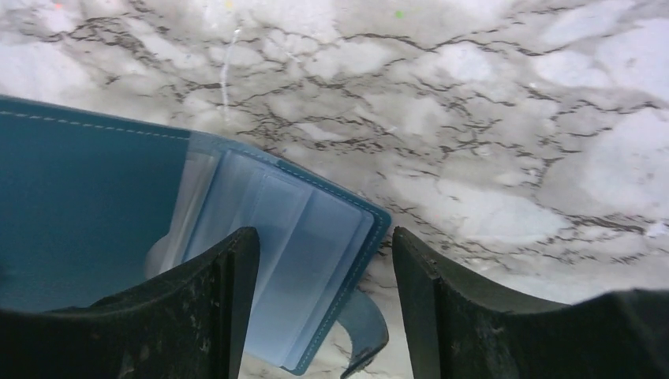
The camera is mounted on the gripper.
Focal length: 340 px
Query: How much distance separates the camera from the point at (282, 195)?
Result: Seen from the camera, the point at (282, 195) lies at a depth of 15.0 cm.
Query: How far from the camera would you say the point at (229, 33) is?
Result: In camera coordinates, the point at (229, 33) has a depth of 14.7 cm.
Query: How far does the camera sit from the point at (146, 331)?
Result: From the lens, the point at (146, 331) is about 6.3 cm away.
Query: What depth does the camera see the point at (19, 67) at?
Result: Judging by eye, the point at (19, 67) is 16.6 cm from the camera.
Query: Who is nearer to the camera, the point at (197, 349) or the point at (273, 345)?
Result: Looking at the point at (197, 349) and the point at (273, 345), the camera sits closer to the point at (197, 349).
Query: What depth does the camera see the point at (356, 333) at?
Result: Seen from the camera, the point at (356, 333) lies at a depth of 17.3 cm.
